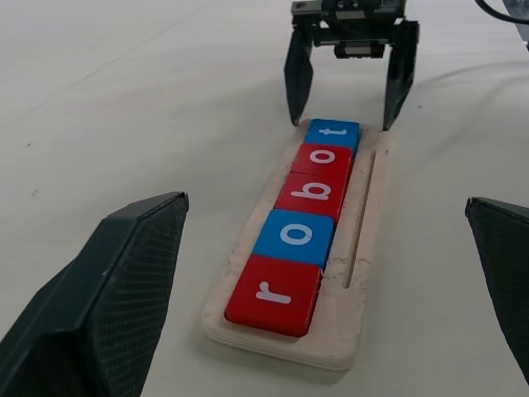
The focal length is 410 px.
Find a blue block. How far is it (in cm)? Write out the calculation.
Location: (297, 236)
Endpoints: (263, 229), (329, 243)
Size in the image = √((329 - 263)² + (243 - 229)²) = 67 px
Actual size ≈ 2.9 cm
Depth = focal length · actual size / size in the image = 410 · 2.9 / 67 = 17.7 cm
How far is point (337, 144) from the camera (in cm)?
23.5
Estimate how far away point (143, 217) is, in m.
0.08
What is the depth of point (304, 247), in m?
0.17
